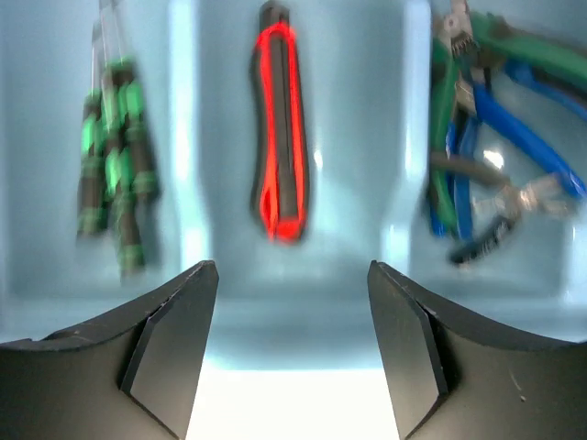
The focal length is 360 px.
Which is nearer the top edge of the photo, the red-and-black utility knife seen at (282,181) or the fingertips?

the red-and-black utility knife seen at (282,181)

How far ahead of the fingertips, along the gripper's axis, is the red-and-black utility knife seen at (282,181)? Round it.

approximately 10 centimetres

